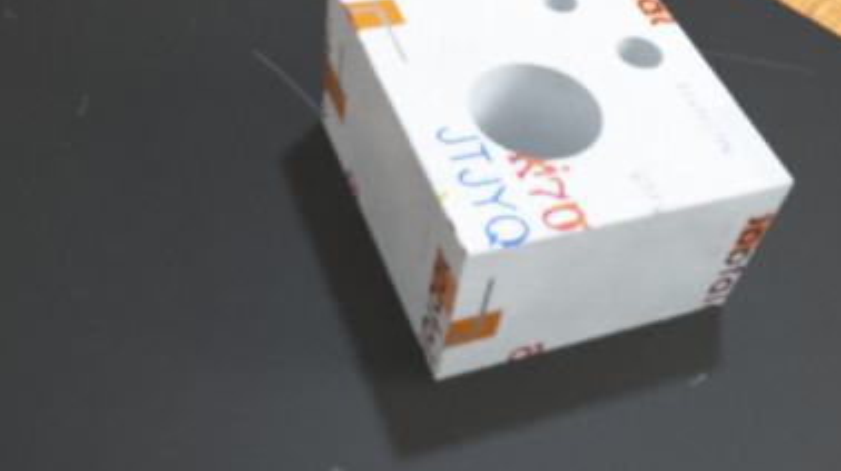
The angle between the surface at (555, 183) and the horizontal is 0°.
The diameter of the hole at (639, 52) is 1.2 cm.
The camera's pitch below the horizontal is 50°.
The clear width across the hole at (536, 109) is 3.1 cm.
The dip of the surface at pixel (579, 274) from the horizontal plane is 90°.
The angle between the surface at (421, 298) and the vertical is 0°.
